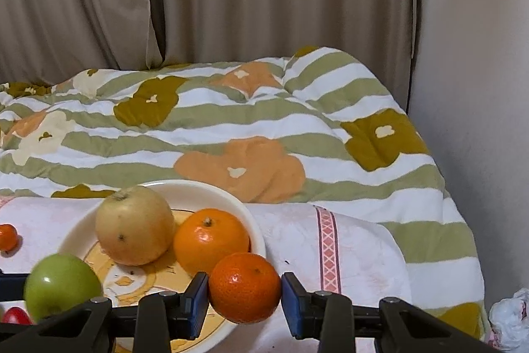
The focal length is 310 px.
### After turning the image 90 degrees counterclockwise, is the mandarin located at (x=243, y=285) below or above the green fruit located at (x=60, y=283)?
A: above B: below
A

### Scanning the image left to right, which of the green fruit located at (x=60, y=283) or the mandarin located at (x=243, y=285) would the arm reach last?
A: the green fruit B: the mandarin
B

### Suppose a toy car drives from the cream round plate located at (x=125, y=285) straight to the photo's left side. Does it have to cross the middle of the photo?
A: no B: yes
A

